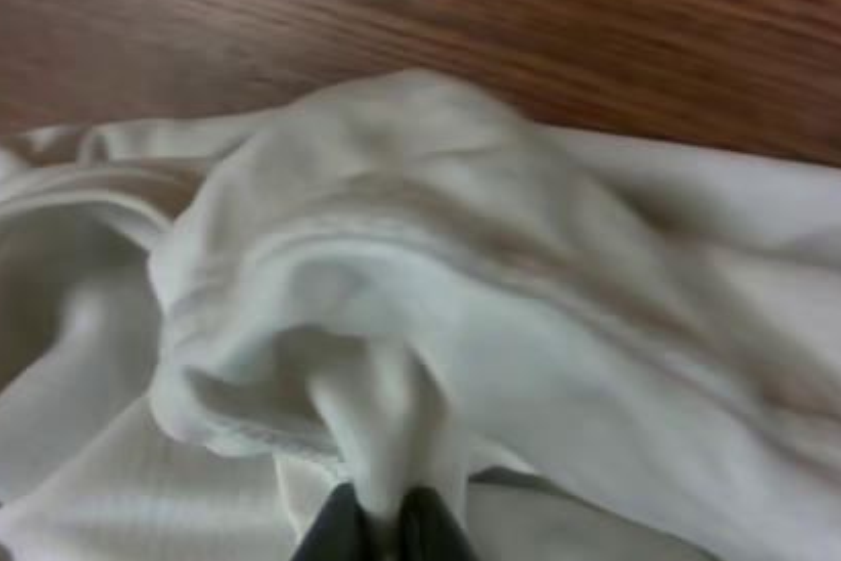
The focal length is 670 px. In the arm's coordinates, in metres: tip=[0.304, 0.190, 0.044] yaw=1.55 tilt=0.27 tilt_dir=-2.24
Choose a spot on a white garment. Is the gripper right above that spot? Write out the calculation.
White garment: pixel (387, 287)
Spot straight below the gripper: (451, 365)
Error right in the picture ≈ -0.005 m
Error up in the picture ≈ 0.030 m
Picture right, in the arm's axes = (cos(yaw), sin(yaw)) = (cos(1.55), sin(1.55)) = (0.021, 1.000)
Picture up, in the arm's axes = (-sin(yaw), cos(yaw)) = (-1.000, 0.021)
Move = error right × picture right + error up × picture up = -0.005 × (0.021, 1.000) + 0.030 × (-1.000, 0.021) = (-0.030, -0.004) m
Target = tip + move = (0.304, 0.190) + (-0.030, -0.004) = (0.274, 0.186) m
Distance to move = √((-0.030)² + (-0.004)²) = 0.030 m
Lined up (within 0.02 m)? 0.030 ≥ 0.02, so no
